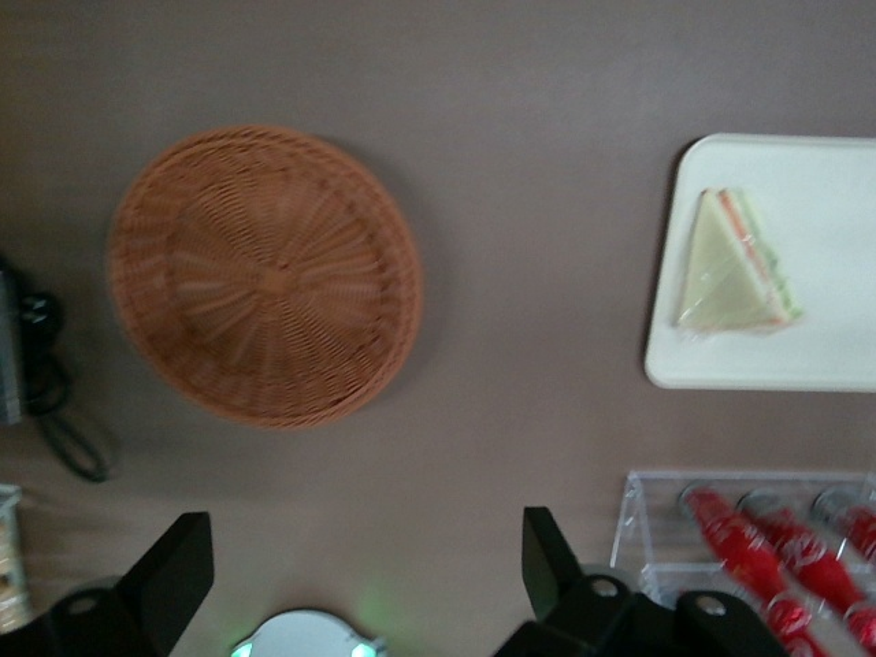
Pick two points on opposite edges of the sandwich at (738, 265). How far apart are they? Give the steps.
True span ≈ 15.3 cm
Opposite edges: (738, 189), (738, 331)
Span in the image = 331 - 189 = 142 px
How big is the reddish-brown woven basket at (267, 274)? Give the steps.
True span ≈ 29.3 cm
Opposite edges: (161, 154), (373, 396)
Span in the image = √((373 - 161)² + (396 - 154)²) = 322 px
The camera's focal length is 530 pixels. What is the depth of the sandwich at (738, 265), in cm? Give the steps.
Depth = focal length × true span / span in the image = 530 × 15.3 / 142 = 57.1 cm
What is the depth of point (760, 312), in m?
0.573
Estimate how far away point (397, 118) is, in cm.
50.3
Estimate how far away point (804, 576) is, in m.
0.540
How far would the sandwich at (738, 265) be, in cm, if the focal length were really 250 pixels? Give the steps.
Depth = focal length × true span / span in the image = 250 × 15.3 / 142 = 26.9 cm
